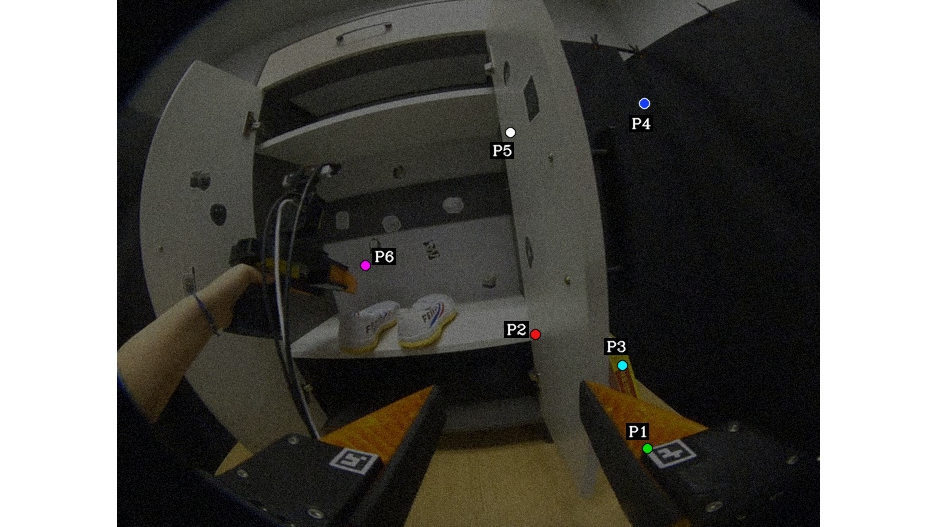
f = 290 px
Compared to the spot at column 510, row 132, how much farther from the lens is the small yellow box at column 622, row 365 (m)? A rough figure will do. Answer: 0.15 metres
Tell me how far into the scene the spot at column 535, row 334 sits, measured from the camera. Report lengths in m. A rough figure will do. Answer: 0.39 metres
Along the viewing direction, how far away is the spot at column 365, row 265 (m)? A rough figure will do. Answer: 0.71 metres
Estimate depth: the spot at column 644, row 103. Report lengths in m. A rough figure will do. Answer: 0.85 metres
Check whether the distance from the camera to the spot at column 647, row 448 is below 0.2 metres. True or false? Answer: True
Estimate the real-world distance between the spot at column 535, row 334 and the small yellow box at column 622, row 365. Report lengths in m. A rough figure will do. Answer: 0.23 metres
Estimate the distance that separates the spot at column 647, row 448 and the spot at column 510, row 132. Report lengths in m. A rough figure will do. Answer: 0.35 metres
